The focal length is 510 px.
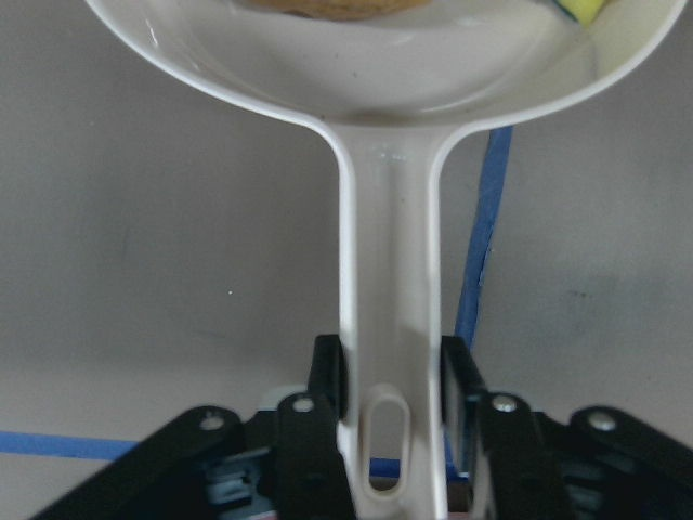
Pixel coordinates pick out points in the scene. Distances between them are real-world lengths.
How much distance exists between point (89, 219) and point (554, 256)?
0.210m

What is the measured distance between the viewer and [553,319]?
0.800ft

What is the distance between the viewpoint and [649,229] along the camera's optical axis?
243 mm

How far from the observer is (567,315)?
24.4cm

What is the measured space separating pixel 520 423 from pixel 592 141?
177 mm

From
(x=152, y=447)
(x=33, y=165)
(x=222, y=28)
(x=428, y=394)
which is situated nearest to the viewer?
(x=152, y=447)

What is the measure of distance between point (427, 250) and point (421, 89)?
0.066 m

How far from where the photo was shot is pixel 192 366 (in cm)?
22.9

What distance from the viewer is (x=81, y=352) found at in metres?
0.224

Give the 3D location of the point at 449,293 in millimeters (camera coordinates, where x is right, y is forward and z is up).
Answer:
(44, 237, -16)

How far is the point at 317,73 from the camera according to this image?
183 mm

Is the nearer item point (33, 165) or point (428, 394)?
point (428, 394)

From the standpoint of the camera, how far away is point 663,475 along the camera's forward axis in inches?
3.59

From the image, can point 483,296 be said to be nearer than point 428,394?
No

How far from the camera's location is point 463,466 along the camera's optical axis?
12.1 centimetres

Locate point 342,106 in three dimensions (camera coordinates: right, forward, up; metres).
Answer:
(-0.005, 0.183, 0.055)

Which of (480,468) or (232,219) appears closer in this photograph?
(480,468)

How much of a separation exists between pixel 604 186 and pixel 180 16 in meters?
0.194

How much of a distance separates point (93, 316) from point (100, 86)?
9.8 cm

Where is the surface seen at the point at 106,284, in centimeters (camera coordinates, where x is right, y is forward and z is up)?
(-10.9, 22.1, -1.1)

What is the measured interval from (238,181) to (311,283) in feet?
0.180

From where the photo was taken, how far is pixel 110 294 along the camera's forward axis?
8.72 inches

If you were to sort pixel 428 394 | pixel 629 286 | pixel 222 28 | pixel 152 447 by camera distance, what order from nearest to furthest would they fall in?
1. pixel 152 447
2. pixel 428 394
3. pixel 222 28
4. pixel 629 286
